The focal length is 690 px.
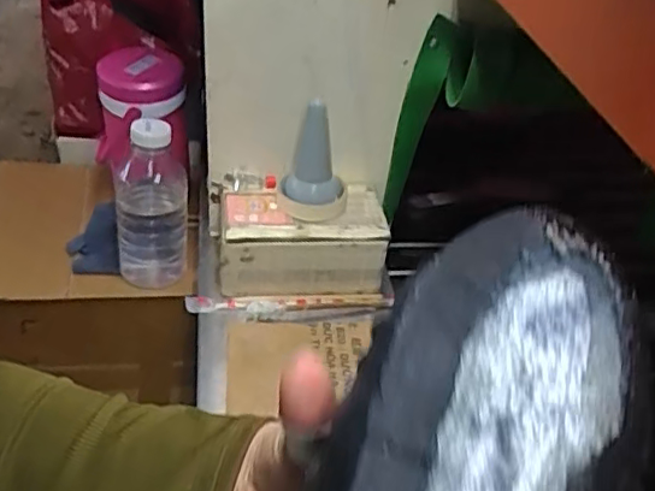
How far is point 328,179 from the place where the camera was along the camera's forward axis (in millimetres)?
813

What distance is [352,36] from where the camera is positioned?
0.809 m

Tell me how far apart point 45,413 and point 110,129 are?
0.797 meters

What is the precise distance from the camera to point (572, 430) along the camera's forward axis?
0.709ft

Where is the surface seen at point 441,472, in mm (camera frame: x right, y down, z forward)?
(30, 61, 185)

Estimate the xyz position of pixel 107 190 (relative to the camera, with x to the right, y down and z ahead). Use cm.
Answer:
(-33.1, -8.3, 103.6)

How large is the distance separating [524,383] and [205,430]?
0.526 ft

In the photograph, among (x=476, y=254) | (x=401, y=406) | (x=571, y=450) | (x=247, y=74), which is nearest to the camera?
(x=401, y=406)

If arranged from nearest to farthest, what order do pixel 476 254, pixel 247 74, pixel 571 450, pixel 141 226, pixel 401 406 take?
pixel 401 406
pixel 571 450
pixel 476 254
pixel 247 74
pixel 141 226

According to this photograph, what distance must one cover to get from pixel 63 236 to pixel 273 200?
384 millimetres

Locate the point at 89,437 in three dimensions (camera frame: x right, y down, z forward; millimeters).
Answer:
(-116, 94, 333)

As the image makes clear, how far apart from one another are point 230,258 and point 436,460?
2.022 ft

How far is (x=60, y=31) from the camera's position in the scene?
1.105 meters

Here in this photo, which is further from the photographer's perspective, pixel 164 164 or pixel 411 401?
pixel 164 164

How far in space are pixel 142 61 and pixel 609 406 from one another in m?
0.885

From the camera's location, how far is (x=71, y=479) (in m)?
0.321

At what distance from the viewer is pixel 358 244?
2.651 feet

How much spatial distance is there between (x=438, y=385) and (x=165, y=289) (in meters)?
0.797

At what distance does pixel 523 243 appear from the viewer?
0.253 m

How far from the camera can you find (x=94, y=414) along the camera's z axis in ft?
1.128

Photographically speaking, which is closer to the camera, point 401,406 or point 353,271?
point 401,406

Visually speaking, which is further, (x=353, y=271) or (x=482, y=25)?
(x=353, y=271)

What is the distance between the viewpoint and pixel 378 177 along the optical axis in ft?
3.464
